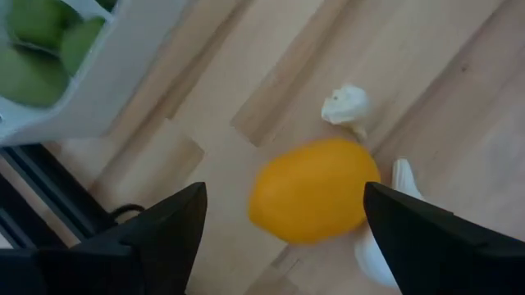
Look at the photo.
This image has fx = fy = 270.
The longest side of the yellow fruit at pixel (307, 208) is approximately 8 centimeters.
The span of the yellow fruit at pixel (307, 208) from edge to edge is 5 centimeters.
